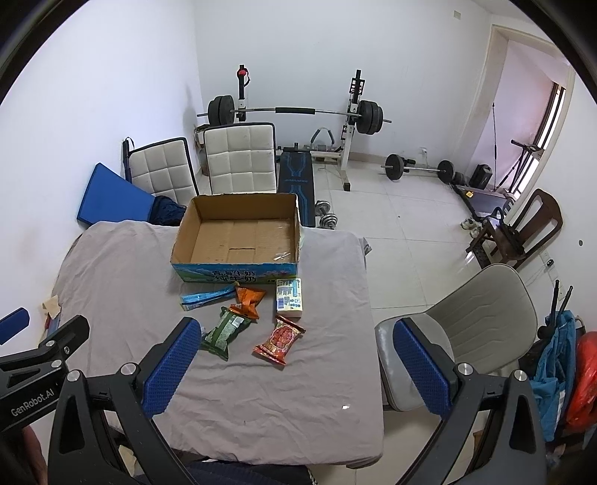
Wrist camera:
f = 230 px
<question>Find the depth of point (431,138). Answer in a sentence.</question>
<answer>I'd estimate 2.03m.</answer>
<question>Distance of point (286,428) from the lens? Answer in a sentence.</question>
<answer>That's 0.39m.</answer>
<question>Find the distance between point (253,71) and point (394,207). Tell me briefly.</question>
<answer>Close to 1.78m.</answer>
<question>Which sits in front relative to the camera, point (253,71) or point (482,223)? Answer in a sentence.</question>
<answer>Point (253,71) is nearer the lens.</answer>
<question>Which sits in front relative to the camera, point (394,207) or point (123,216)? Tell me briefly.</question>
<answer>Point (123,216), I think.</answer>
